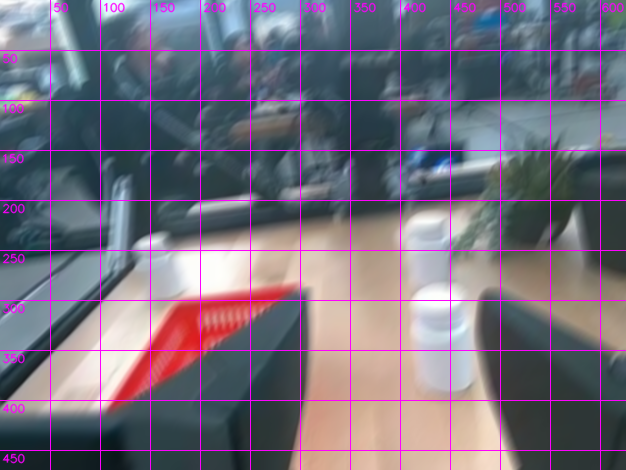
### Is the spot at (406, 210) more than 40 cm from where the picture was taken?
Yes

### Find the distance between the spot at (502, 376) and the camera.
Roughly 9.1 cm

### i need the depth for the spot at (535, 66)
Roughly 403.1 cm

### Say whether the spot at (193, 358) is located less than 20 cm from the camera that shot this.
No

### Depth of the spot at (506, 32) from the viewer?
Roughly 394.2 cm

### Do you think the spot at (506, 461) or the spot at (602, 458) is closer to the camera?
The spot at (602, 458)

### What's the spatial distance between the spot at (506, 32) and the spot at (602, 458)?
Roughly 451.4 cm

